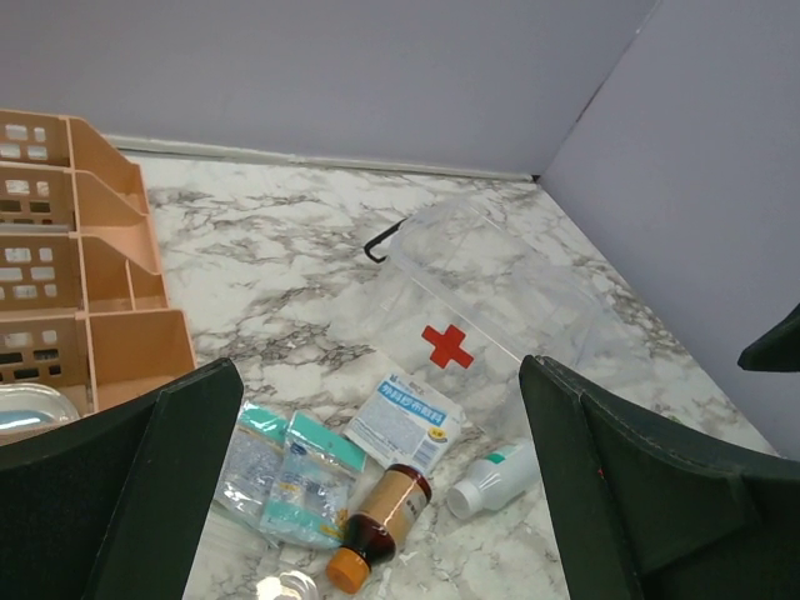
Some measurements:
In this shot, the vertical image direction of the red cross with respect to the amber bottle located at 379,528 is up.
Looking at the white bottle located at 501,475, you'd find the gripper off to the left in this shot.
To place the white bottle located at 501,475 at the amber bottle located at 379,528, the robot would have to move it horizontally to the left in the image.
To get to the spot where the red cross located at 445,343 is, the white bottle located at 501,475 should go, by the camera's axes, 4.7cm to the left, 11.6cm up and 4.1cm forward.
